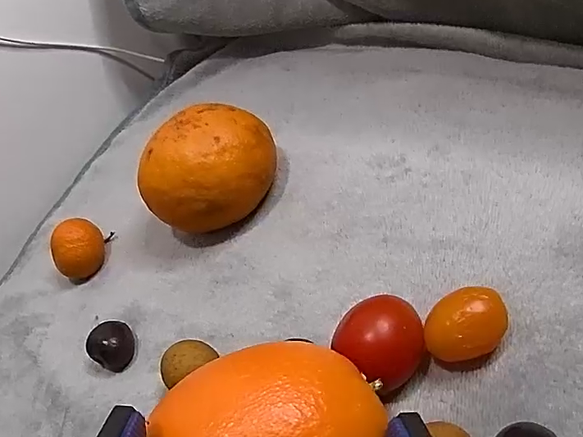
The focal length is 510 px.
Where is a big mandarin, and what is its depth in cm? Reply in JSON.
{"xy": [208, 166], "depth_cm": 22.7}
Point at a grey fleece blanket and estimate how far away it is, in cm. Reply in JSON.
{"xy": [544, 218], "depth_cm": 17.1}
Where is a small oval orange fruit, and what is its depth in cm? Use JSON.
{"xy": [466, 322], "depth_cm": 14.9}
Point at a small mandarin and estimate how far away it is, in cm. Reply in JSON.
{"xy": [77, 248], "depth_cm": 28.8}
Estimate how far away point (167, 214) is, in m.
0.245
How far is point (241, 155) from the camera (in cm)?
23.2
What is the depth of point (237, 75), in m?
0.354
